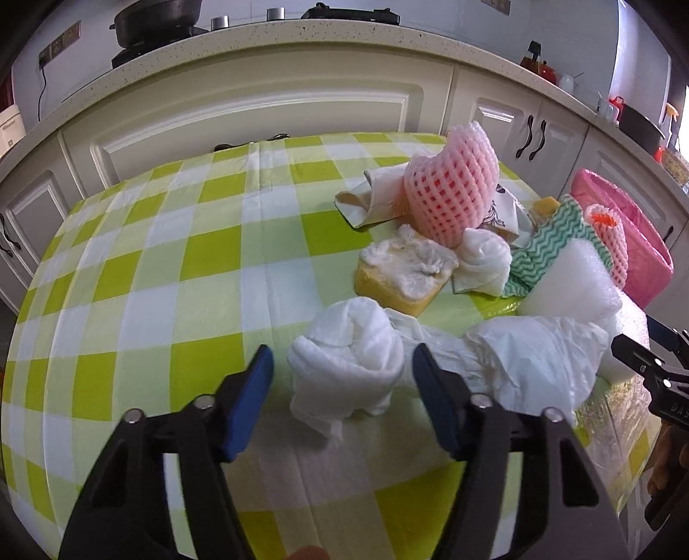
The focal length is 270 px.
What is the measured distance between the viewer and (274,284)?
19.4 centimetres

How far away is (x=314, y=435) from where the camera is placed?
0.429ft

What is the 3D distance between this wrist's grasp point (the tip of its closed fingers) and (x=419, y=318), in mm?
73

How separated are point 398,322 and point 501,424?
0.321 feet

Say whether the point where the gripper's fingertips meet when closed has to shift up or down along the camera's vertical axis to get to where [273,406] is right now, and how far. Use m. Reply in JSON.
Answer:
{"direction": "down", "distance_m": 0.037}

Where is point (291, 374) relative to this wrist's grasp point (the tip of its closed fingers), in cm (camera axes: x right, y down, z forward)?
(-3.1, 2.0, 2.2)

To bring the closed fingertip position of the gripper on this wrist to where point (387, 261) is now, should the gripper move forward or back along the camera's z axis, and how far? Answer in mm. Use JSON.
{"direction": "forward", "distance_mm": 44}

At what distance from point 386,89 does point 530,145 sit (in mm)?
447

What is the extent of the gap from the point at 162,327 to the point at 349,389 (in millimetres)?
152

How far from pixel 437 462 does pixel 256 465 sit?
0.337 ft

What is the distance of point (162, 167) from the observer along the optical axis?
1.102ft

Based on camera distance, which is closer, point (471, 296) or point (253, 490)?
point (253, 490)

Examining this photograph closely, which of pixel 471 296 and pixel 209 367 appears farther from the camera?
pixel 471 296

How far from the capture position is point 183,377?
14.5cm

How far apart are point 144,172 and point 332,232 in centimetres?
39.8

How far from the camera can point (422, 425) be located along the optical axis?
0.442ft

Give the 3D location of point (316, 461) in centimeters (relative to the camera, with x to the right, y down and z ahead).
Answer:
(-1.4, 9.7, 12.1)

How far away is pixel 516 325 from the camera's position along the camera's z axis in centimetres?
11.8

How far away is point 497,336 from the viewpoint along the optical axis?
118 millimetres

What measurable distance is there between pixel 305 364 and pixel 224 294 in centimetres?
11.2

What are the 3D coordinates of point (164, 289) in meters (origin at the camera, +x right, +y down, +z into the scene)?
(-0.149, 0.005, 0.187)

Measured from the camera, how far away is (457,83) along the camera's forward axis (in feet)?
1.201

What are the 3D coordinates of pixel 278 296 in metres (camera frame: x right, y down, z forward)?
(-0.046, 0.009, 0.188)

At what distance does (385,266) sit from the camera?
172 millimetres

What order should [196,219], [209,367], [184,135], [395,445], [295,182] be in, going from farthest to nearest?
[184,135]
[295,182]
[196,219]
[209,367]
[395,445]

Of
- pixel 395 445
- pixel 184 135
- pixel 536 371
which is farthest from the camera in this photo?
pixel 184 135

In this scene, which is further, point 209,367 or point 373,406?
point 209,367
